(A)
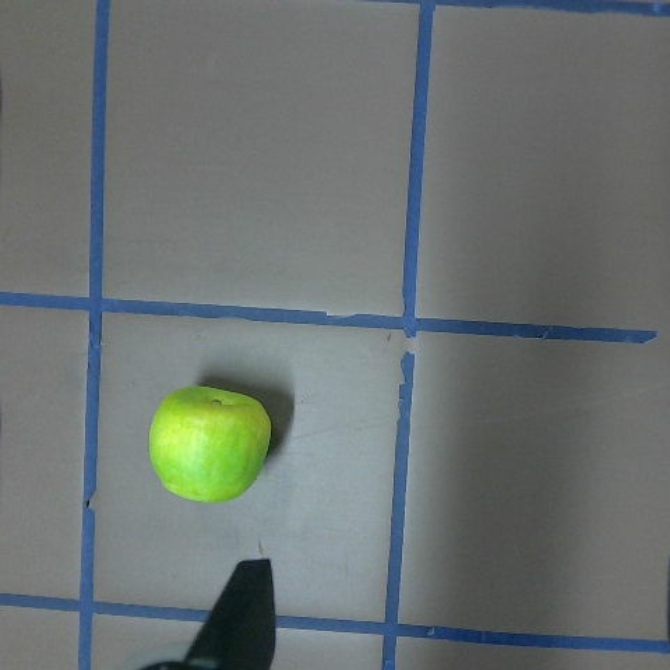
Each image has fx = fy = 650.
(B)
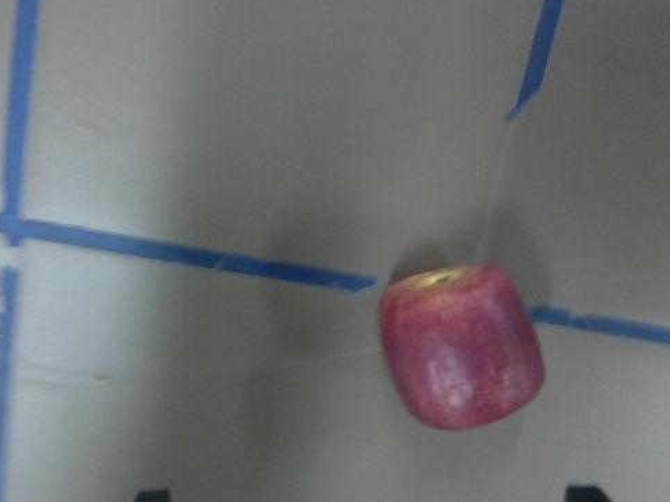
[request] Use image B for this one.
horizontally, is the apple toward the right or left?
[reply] right
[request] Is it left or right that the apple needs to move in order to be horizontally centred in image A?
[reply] right
